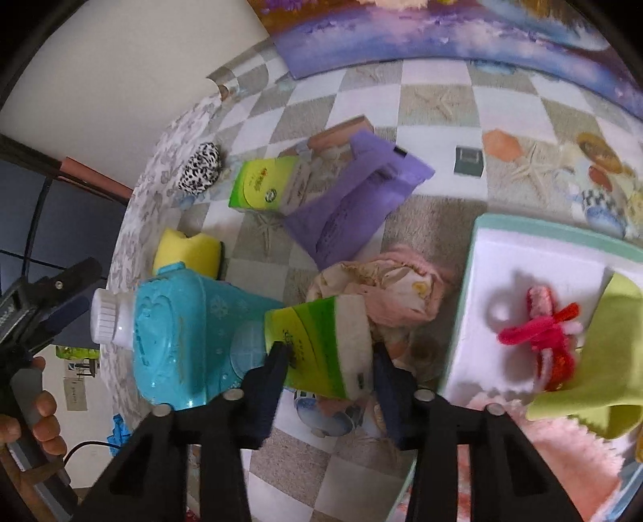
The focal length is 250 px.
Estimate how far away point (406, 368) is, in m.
0.13
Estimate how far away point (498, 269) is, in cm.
11.4
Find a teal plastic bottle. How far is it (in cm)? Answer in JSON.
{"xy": [180, 333], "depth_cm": 9.7}
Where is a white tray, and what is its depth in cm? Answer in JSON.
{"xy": [523, 228], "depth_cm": 9.4}
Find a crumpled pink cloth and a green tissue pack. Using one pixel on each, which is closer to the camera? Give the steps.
Crumpled pink cloth: pixel (402, 289), depth ≈ 12.5 cm
Green tissue pack: pixel (321, 341), depth ≈ 10.3 cm
Compare the depths: 10.3 < 12.5
Answer: green tissue pack
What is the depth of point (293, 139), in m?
0.21
